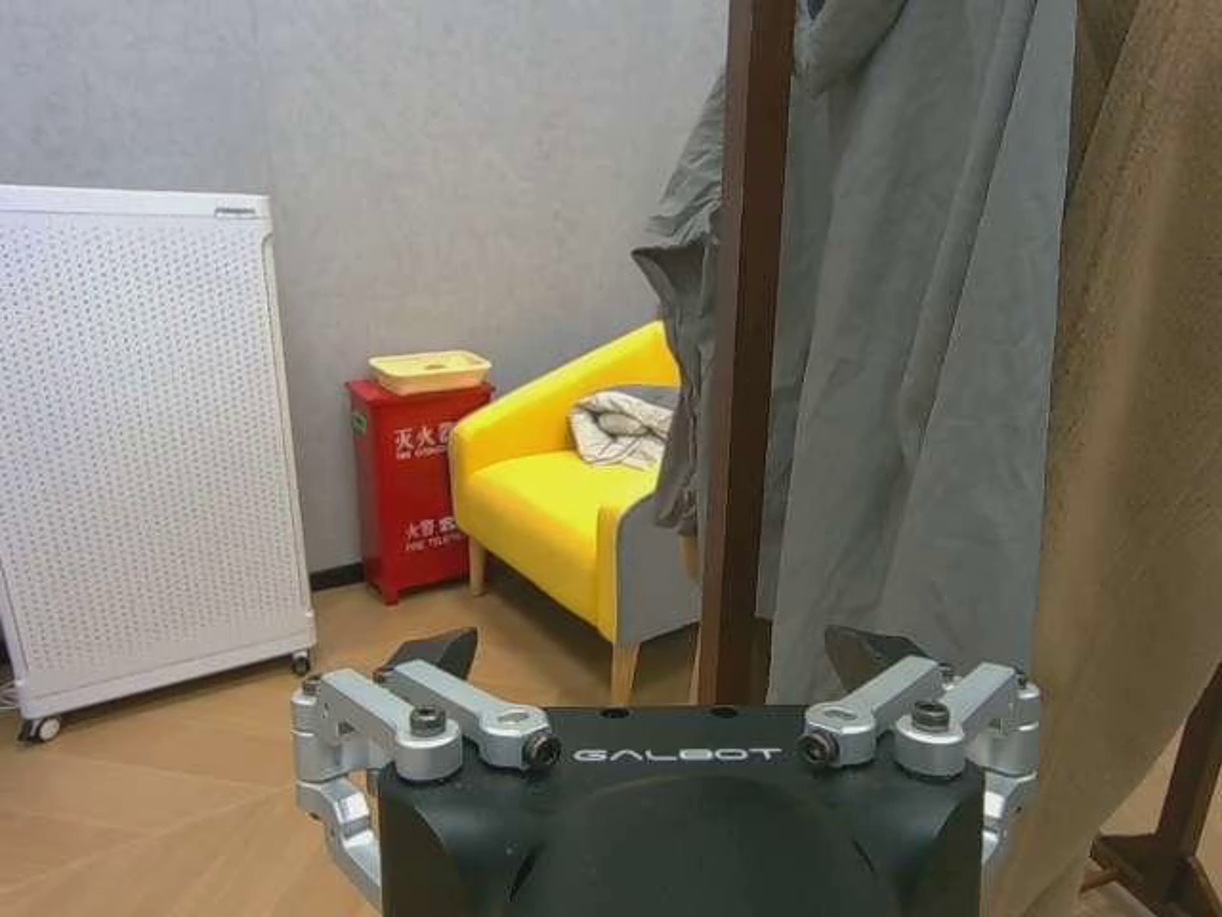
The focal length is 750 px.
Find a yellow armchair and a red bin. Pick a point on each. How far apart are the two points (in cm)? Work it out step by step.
Yellow armchair: pixel (566, 520), depth ≈ 160.6 cm
Red bin: pixel (413, 545), depth ≈ 200.1 cm
Difference in the image plane ≈ 44.3 cm
Depth difference = 200.1 - 160.6 = 39.5 cm
Total distance = √(difference in the image plane² + depth difference²) = √(44.3² + 39.5²) = 59.4 cm
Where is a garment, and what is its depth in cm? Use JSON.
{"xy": [930, 104], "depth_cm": 46.7}
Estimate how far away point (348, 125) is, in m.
1.851
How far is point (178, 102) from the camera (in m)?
1.645
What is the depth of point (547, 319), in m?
2.285
